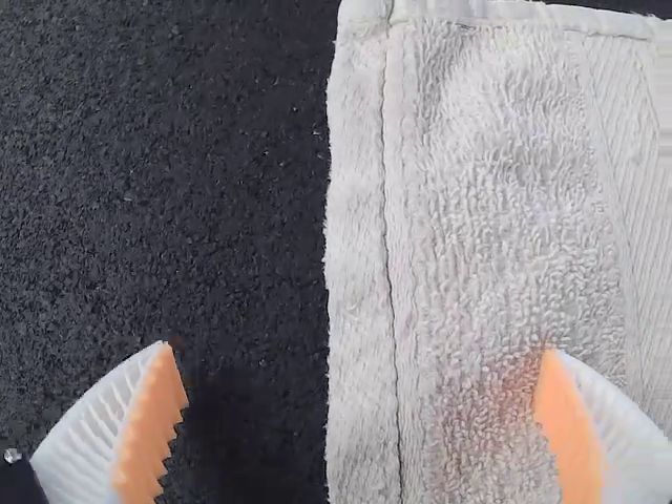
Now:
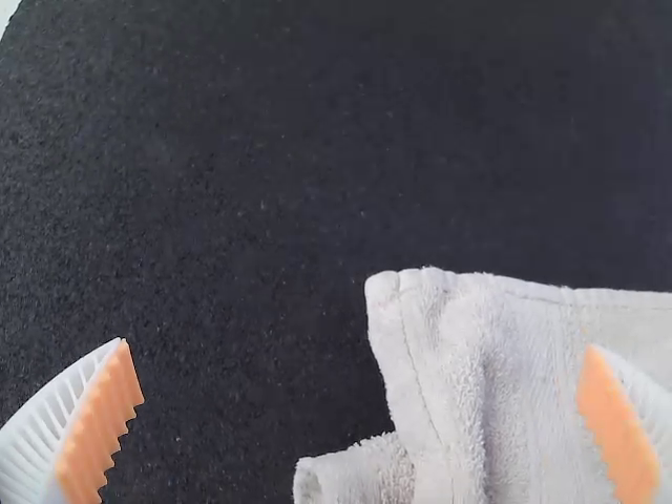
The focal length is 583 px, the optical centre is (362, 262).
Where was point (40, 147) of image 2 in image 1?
out of view
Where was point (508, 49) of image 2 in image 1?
out of view
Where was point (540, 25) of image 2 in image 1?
out of view
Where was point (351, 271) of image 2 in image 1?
out of view
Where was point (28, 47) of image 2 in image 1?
out of view
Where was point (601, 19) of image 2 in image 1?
out of view
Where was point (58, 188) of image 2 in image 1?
out of view
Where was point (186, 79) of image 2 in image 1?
out of view
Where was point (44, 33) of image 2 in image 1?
out of view
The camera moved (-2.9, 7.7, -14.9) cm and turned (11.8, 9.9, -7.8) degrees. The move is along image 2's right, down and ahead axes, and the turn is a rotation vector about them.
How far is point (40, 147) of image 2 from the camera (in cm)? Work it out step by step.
Match in image 1: out of view, so can't triangulate
Estimated depth ≈ 22.6 cm
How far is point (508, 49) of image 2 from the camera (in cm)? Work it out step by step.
Match in image 1: out of view, so can't triangulate
Estimated depth ≈ 31.1 cm
